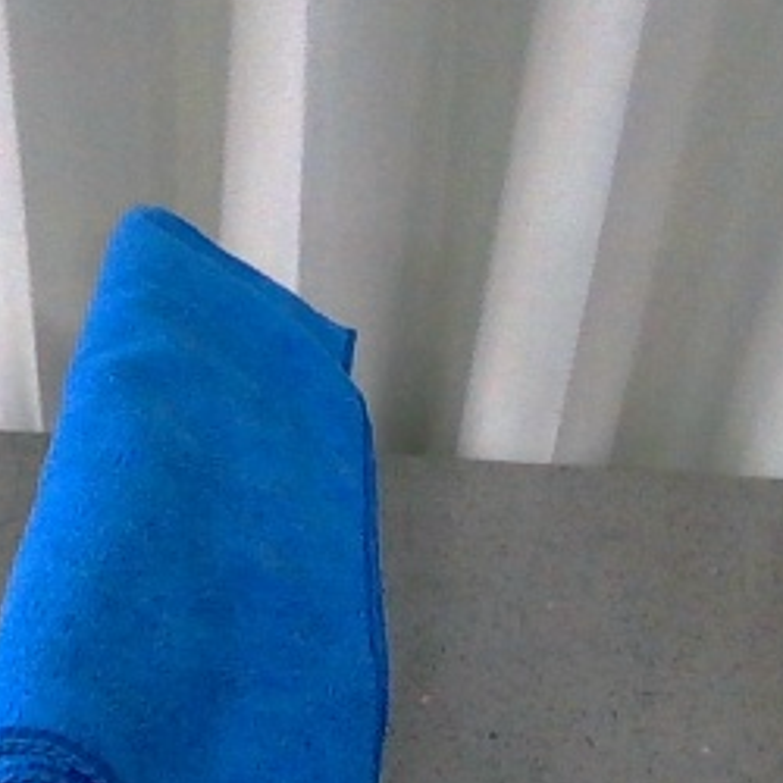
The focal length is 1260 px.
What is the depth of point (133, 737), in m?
0.300
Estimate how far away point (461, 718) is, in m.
0.517
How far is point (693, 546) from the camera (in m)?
0.645
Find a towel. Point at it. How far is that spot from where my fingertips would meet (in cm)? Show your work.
Where the fingertips would meet: at (333, 782), depth ≈ 10.2 cm
Towel: at (180, 712), depth ≈ 31.6 cm
Forward = object depth − fingertip depth = 31.6 − 10.2 = 21.4 cm
Right of the fingertips ≈ -2.0 cm
Down from the fingertips ≈ 2.7 cm
Distance = √(forward² + right² + down²) = √(21.4² + (-2.0)² + 2.7²) = 21.7 cm
